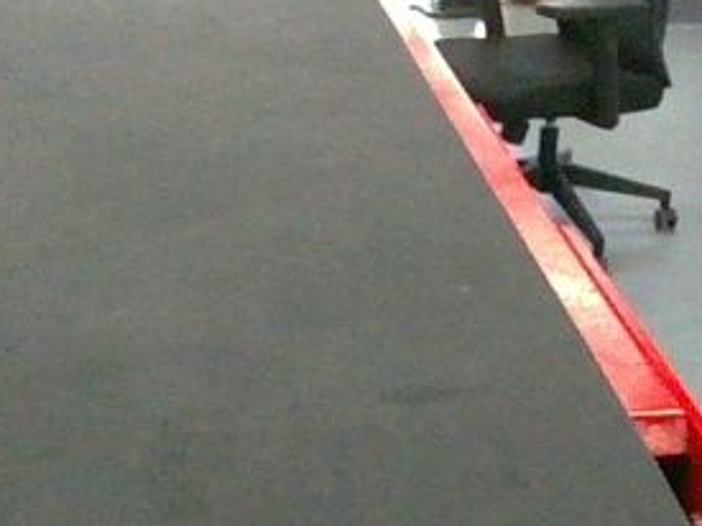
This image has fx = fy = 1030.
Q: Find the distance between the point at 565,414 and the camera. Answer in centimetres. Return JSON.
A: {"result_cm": 50}
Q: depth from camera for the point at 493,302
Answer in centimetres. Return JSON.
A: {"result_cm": 61}
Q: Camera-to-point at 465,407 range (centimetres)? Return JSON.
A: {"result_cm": 51}
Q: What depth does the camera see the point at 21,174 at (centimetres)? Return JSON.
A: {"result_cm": 81}
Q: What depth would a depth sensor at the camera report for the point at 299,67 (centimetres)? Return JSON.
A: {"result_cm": 105}
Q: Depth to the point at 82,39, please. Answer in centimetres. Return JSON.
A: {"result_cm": 114}
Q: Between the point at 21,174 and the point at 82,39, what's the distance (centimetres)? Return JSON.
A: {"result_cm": 38}
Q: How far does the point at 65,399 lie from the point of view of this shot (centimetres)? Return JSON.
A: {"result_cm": 52}
